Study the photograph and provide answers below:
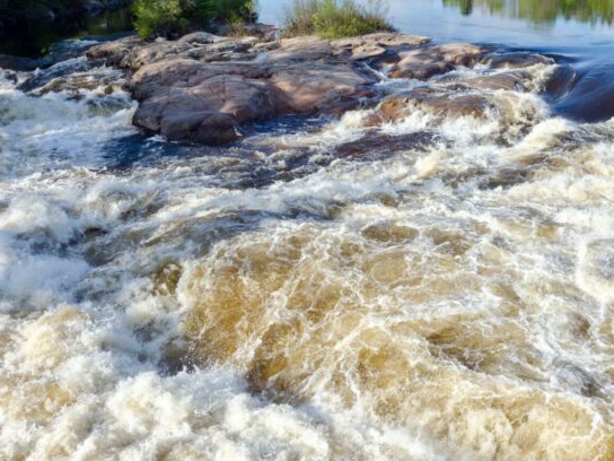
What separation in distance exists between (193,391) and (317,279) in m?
2.76

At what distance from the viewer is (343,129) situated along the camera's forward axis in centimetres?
1851

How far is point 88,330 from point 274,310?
2.58 m

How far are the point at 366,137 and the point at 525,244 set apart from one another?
25.4 ft

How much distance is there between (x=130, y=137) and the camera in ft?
62.6

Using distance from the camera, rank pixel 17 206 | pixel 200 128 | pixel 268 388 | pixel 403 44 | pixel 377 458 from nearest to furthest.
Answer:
pixel 377 458, pixel 268 388, pixel 17 206, pixel 200 128, pixel 403 44

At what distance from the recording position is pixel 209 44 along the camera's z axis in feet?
95.6

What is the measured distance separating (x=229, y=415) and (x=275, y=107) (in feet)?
44.9

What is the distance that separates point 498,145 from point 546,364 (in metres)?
9.39

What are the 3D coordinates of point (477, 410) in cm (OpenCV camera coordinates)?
(202, 211, 740)

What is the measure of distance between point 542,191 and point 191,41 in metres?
21.5

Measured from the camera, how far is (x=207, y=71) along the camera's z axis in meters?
22.9

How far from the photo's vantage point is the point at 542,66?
22.7 meters

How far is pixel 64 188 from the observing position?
597 inches

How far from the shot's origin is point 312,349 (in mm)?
8897

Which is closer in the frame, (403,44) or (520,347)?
(520,347)

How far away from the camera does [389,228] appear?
38.3 ft

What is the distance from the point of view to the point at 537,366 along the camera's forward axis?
25.8 feet

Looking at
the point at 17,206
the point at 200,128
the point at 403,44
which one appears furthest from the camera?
the point at 403,44

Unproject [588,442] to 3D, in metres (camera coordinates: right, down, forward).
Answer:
(3.09, 2.32, 6.76)

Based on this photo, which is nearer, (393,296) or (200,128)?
(393,296)

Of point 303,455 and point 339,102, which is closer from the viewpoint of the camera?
point 303,455

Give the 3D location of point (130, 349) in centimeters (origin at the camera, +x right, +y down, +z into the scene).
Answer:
(-239, 162, 940)
